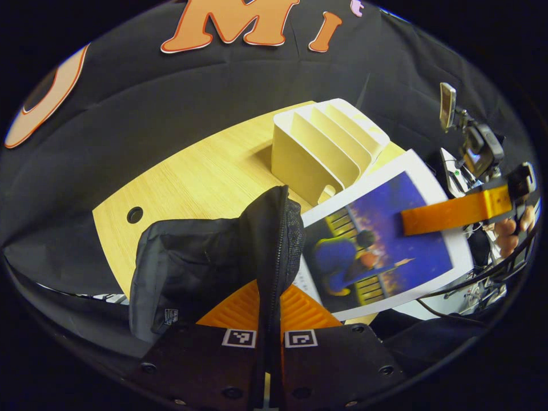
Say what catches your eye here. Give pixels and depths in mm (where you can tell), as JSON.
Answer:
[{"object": "blue-covered book", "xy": [386, 245]}, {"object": "black schoolbag", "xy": [197, 262], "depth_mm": 314}, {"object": "wooden table", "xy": [197, 177], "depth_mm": 501}]

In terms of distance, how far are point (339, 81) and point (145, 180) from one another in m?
0.87

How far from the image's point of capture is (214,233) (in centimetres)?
34.4

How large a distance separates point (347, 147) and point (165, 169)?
56.1cm

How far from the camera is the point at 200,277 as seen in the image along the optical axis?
298 mm

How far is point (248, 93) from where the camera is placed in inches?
19.98

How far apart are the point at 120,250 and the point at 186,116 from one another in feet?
1.54

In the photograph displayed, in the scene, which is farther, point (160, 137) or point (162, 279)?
point (160, 137)

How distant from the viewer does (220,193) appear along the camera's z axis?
47.7 centimetres

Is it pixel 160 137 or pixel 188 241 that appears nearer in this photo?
pixel 188 241

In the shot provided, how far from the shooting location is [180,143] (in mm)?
516

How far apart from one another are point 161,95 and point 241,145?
0.34 m

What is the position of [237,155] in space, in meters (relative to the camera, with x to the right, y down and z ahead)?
(-0.117, -0.184, 0.561)

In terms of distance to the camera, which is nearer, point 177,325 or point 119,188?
point 177,325

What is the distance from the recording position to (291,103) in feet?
2.12

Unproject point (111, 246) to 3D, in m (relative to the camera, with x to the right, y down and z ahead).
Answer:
(-0.448, 0.126, 0.344)

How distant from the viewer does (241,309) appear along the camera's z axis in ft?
0.29

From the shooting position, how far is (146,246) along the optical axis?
291mm
